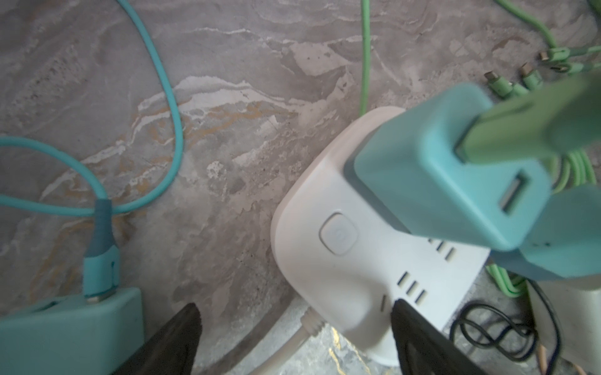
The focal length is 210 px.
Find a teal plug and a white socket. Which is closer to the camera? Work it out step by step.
Teal plug: at (448, 181), depth ≈ 5.1 cm
White socket: at (341, 260), depth ≈ 9.4 cm
Comparison: 5.1 < 9.4
Closer: teal plug
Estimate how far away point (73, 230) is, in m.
0.10
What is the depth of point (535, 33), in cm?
17.3
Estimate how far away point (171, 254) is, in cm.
10.7
